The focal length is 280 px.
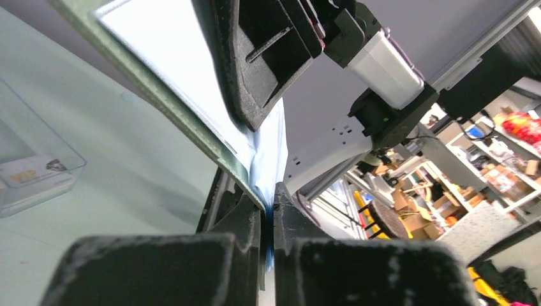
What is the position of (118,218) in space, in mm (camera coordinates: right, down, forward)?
(-243, 103, 432)

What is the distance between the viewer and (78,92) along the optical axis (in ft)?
1.839

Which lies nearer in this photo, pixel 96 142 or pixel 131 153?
pixel 96 142

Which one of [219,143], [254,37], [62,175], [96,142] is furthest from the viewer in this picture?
[96,142]

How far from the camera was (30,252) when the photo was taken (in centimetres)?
32.8

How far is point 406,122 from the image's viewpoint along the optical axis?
42.7 cm

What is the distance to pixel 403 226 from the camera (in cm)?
185.9

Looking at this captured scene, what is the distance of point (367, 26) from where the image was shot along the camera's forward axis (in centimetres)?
27.1

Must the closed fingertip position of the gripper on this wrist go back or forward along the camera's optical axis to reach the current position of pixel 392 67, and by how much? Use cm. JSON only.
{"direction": "forward", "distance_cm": 19.7}

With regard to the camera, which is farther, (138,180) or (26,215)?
(138,180)

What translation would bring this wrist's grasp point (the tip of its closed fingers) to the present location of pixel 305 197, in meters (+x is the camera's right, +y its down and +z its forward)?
(0.107, 0.122, 0.737)

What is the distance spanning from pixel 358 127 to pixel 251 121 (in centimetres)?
38.0

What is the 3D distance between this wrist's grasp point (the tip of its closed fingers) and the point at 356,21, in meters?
0.190

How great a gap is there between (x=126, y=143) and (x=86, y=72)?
0.723ft

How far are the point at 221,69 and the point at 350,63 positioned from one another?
0.231 meters

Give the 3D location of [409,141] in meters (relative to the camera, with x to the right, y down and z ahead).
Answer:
(0.476, -0.043, 0.948)

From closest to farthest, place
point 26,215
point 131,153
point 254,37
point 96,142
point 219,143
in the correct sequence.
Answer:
1. point 219,143
2. point 254,37
3. point 26,215
4. point 96,142
5. point 131,153

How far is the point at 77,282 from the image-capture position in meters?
0.031

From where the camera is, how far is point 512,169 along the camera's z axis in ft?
10.894

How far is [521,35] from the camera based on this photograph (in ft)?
2.365

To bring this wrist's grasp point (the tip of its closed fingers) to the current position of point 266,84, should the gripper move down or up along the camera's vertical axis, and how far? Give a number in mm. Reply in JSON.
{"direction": "up", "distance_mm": 53}

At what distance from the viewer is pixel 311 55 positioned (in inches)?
6.46

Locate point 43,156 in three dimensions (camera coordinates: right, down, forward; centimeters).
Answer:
(-32.9, 0.4, 39.0)

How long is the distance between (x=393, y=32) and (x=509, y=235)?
372.1 cm

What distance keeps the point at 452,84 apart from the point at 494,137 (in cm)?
360.2

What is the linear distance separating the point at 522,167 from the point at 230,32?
4.372 meters

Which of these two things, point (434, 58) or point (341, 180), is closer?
point (434, 58)
